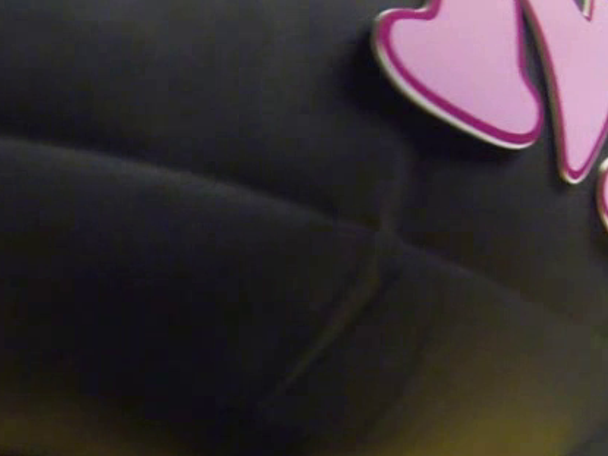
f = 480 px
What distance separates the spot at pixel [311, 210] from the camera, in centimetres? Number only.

20.9

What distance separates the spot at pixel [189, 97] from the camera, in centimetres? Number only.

17.1

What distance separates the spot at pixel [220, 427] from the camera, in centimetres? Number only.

25.5

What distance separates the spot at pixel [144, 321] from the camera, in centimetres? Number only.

20.1

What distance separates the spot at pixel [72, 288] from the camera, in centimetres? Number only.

18.1

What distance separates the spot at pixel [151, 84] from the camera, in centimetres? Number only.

16.3

